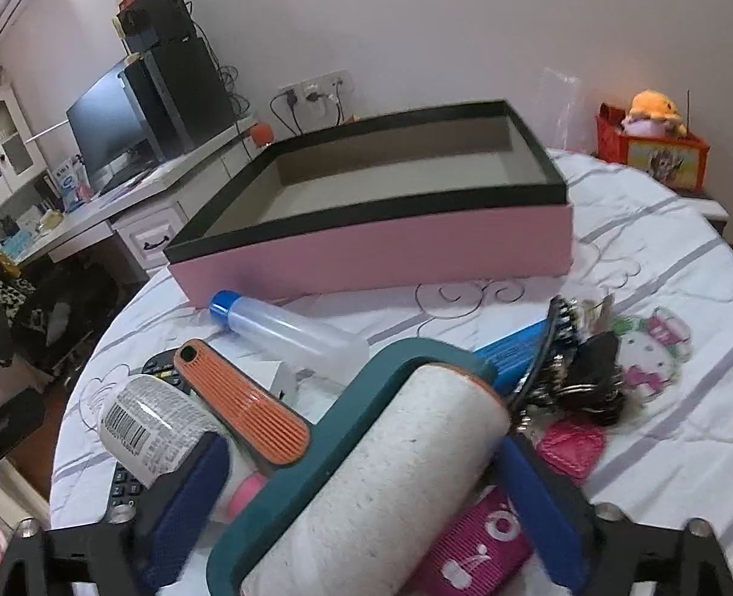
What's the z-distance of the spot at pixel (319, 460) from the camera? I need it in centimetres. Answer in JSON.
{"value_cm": 11.8}
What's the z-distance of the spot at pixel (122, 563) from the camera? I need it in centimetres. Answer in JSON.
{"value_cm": 4.6}
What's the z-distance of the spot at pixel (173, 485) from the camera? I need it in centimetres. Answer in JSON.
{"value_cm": 7.4}
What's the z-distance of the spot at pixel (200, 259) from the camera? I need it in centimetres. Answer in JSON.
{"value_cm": 24.9}
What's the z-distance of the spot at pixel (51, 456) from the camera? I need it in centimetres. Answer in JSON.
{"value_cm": 115.0}
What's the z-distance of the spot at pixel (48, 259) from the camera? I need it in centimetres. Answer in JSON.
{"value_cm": 116.6}
